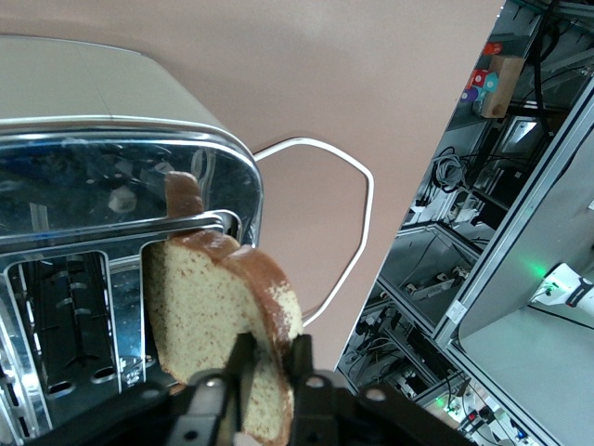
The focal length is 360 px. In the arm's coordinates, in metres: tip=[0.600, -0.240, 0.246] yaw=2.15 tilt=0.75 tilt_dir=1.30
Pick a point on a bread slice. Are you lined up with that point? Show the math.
Bread slice: at (218, 310)
Going straight down, the gripper lands at: (141, 149)
Gap right in the image ≈ -0.015 m, ignoring height (the point only appears right of the landing spot because of the viewpoint)
Gap up in the image ≈ 0.011 m, ignoring height (the point only appears below the landing spot because of the viewpoint)
Image right, in the arm's axes = (cos(yaw), sin(yaw)) = (cos(2.15), sin(2.15)) = (-0.547, 0.837)
Image up, in the arm's axes = (-sin(yaw), cos(yaw)) = (-0.837, -0.547)
Move = gap right × image right + gap up × image up = -0.015 × (-0.547, 0.837) + 0.011 × (-0.837, -0.547) = (-0.001, -0.019) m
New position = tip + move = (0.600, -0.240) + (-0.001, -0.019) = (0.599, -0.259) m
Distance to move = √((-0.001)² + (-0.019)²) = 0.019 m
Lined up (within 0.02 m)? 0.019 < 0.02, so yes
